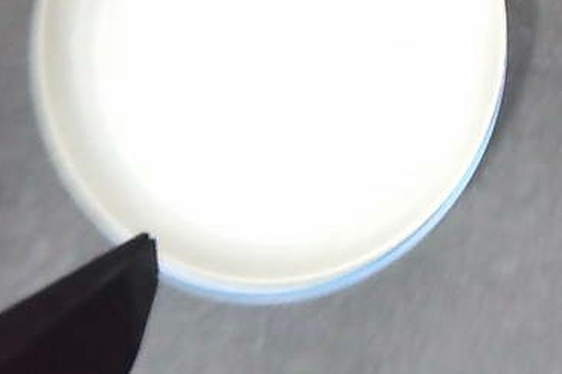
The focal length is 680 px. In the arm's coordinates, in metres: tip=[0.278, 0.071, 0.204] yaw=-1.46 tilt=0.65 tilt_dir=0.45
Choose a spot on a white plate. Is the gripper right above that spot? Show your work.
White plate: at (270, 29)
Spot straight below the gripper: (480, 253)
Offset right in the picture ≈ -0.095 m
Offset up in the picture ≈ 0.102 m
Picture right, in the arm's axes = (cos(yaw), sin(yaw)) = (cos(-1.46), sin(-1.46)) = (0.111, -0.994)
Picture up, in the arm's axes = (-sin(yaw), cos(yaw)) = (0.994, 0.111)
Move = offset right * picture right + offset up * picture up = -0.095 * (0.111, -0.994) + 0.102 * (0.994, 0.111) = (0.091, 0.106) m
Target = tip + move = (0.278, 0.071) + (0.091, 0.106) = (0.369, 0.177) m
Distance to move = sqrt(0.091^2 + 0.106^2) = 0.140 m
Lined up (within 0.02 m)? 0.140 >= 0.02, so no
